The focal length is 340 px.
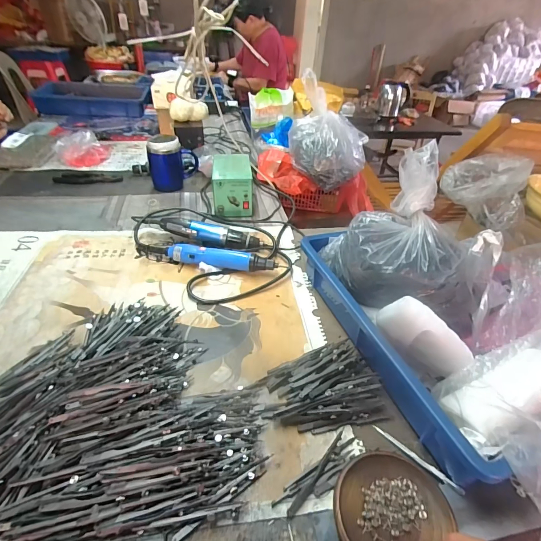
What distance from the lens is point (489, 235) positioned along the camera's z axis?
1.533 feet

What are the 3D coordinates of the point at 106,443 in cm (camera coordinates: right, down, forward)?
(-17.4, 18.3, 36.3)

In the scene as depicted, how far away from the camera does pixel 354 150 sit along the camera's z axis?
92.8cm

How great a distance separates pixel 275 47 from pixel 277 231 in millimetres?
1562

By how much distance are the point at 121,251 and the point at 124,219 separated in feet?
0.432

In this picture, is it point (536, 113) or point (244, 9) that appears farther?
point (244, 9)

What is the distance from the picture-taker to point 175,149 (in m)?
0.851

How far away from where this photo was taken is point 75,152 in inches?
37.63

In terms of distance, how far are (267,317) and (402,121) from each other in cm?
194.9

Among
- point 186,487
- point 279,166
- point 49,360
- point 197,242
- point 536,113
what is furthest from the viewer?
point 536,113

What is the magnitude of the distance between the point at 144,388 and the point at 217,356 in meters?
0.118

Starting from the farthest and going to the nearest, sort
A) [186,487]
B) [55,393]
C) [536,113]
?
1. [536,113]
2. [55,393]
3. [186,487]

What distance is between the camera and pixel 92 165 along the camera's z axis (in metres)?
0.976

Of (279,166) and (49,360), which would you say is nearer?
(49,360)

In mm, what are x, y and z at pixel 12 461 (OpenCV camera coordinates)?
(-262, 194, 348)

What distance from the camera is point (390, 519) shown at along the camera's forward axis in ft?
1.101

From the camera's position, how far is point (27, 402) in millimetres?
393

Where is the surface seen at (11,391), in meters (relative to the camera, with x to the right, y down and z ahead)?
(-0.312, 0.146, 0.412)

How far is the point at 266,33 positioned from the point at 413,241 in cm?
183.2

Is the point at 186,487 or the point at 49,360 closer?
the point at 186,487

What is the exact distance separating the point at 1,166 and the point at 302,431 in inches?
39.66

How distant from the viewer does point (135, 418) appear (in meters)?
0.384

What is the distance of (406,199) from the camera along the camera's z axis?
1.552 ft
